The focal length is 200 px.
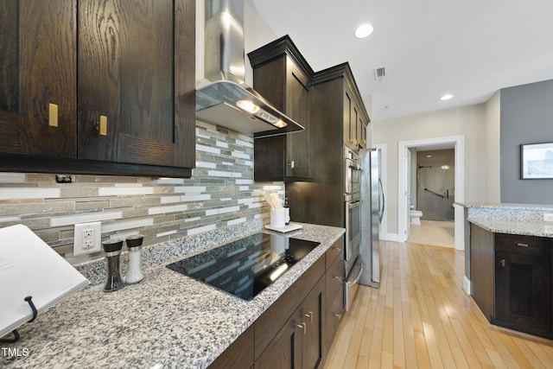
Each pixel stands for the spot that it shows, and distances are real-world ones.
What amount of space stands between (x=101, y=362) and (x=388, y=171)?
4.83 metres

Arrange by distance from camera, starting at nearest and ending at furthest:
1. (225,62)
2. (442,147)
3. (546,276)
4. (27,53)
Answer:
(27,53) → (225,62) → (546,276) → (442,147)

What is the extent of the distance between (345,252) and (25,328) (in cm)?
178

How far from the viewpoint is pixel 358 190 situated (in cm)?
231

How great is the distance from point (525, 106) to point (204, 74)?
450 cm

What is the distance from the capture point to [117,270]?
0.74 meters

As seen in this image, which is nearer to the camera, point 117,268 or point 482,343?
point 117,268

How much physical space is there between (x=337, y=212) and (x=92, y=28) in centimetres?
177

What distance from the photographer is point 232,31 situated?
1211 millimetres

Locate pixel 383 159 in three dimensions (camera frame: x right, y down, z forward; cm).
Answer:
(229, -54, 434)

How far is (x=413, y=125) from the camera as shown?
4152 mm

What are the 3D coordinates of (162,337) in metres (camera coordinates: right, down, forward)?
(-0.29, 0.38, 0.51)

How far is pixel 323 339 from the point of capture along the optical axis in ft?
4.15

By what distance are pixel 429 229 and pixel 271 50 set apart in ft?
19.8

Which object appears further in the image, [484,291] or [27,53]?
[484,291]

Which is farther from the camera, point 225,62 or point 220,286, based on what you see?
point 225,62

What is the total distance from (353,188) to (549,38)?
8.20ft

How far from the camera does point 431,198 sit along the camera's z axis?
7.23 metres

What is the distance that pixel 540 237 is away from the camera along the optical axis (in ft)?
5.15

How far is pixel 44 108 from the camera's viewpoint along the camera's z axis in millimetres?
474

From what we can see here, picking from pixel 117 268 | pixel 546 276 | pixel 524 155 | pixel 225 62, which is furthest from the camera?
pixel 524 155

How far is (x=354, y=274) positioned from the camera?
2066 millimetres

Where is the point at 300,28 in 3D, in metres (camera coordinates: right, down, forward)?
(0.22, -1.48, 1.91)
